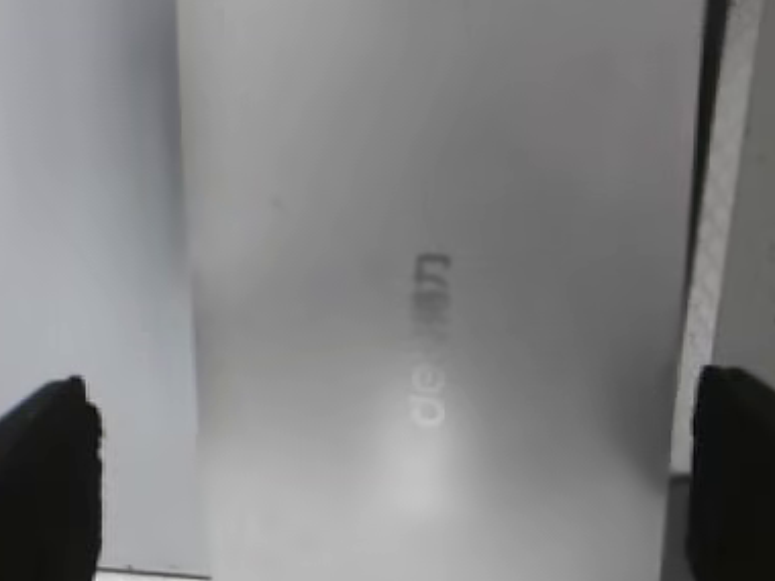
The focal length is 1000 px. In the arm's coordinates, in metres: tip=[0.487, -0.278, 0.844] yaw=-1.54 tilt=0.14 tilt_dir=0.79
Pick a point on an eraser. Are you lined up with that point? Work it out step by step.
Eraser: pixel (437, 247)
Spot straight below the gripper: (397, 395)
Error right in the image ≈ 0.005 m
Error up in the image ≈ 0.020 m
Image right, in the arm's axes = (cos(yaw), sin(yaw)) = (cos(-1.54), sin(-1.54)) = (0.031, -1.000)
Image up, in the arm's axes = (-sin(yaw), cos(yaw)) = (1.000, 0.031)
Move = error right × image right + error up × image up = 0.005 × (0.031, -1.000) + 0.020 × (1.000, 0.031) = (0.020, -0.004) m
New position = tip + move = (0.487, -0.278) + (0.020, -0.004) = (0.507, -0.282) m
Length of the move = √(0.020² + (-0.004)²) = 0.02040 m
Lined up (within 0.02 m)? 0.02040 ≥ 0.02, so no
